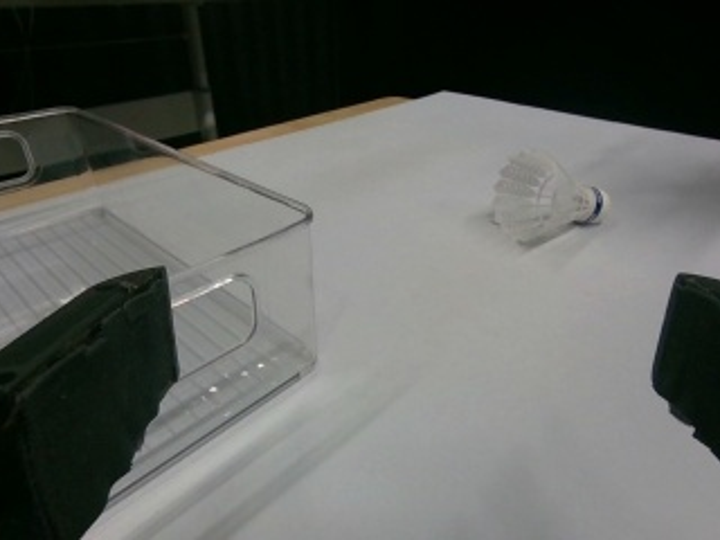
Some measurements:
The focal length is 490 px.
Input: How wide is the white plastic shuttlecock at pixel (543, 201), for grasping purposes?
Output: 6.4 centimetres.
